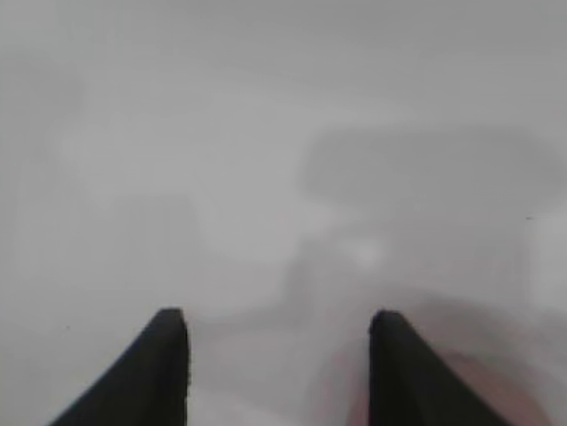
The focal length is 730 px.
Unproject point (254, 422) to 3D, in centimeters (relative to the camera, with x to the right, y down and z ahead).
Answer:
(-1.0, 7.5, 26.9)

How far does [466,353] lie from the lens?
25.4 cm

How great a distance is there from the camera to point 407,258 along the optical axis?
0.261 metres

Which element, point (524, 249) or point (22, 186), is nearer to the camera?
point (524, 249)

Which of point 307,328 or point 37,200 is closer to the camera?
point 307,328

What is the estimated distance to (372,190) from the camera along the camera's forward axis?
0.265m

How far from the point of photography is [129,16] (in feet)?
0.959

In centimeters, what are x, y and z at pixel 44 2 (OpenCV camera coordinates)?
(-9.9, -8.8, 30.1)

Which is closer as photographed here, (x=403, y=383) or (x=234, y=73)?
(x=403, y=383)

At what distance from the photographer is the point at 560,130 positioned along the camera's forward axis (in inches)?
9.93

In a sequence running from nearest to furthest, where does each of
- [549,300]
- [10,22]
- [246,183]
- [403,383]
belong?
[403,383] < [549,300] < [246,183] < [10,22]

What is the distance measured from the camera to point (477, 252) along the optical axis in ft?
0.839

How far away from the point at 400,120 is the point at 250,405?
116 millimetres

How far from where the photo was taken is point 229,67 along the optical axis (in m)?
0.281

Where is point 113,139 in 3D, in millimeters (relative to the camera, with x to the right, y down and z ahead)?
(-67, -29, 289)

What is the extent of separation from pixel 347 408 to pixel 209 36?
148mm

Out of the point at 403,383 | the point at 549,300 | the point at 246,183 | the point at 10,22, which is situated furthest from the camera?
the point at 10,22

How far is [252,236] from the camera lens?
0.274 m

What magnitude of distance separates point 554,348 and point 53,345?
0.184 m

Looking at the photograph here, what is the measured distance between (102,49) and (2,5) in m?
0.051

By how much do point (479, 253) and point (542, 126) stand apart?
49 millimetres

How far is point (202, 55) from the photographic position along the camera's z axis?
0.284 meters

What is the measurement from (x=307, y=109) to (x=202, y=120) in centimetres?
4.2
